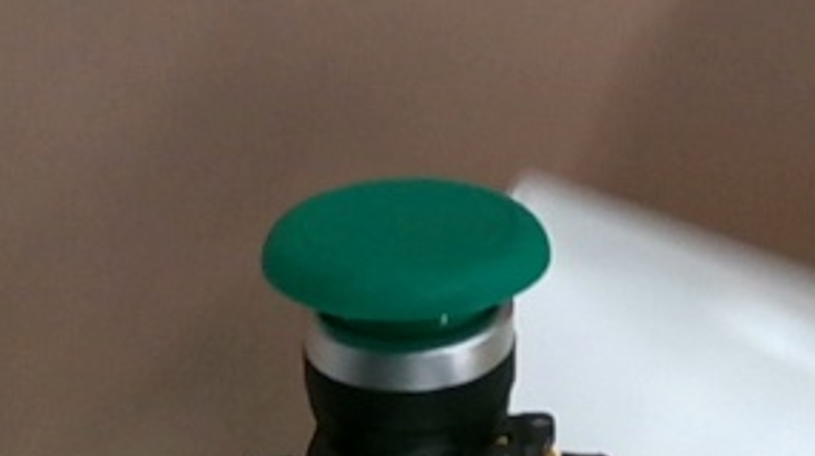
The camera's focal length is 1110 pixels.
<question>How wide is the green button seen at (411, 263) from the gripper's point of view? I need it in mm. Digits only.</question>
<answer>36</answer>
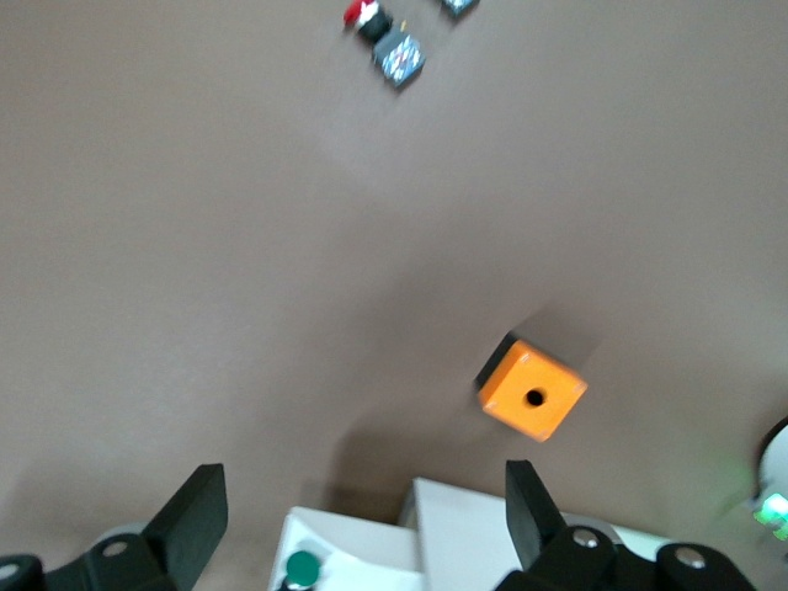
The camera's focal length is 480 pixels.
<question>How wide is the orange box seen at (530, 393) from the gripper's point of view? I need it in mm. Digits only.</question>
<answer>95</answer>
